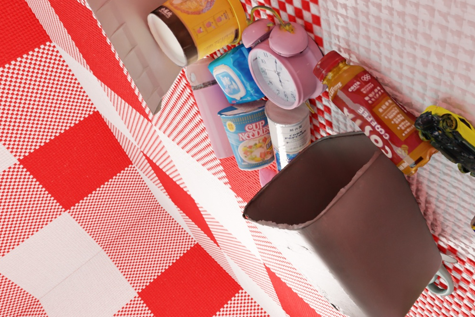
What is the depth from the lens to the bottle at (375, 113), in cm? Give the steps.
Edge pixels: (322, 57), (427, 163)
Real span across the view ≈ 18.1 cm
Apparent span = sqrt((427 - 322)^2 + (163 - 57)^2) = 149 px
Focal length ≈ 440 px
Depth = focal length * real span / apparent span = 440 * 18.1 / 149 = 53.4 cm
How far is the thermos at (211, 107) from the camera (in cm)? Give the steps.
Edge pixels: (197, 60), (232, 156)
Real span across the view ≈ 20.5 cm
Apparent span = sqrt((232 - 197)^2 + (156 - 60)^2) = 102 px
Depth = focal length * real span / apparent span = 440 * 20.5 / 102 = 88.4 cm
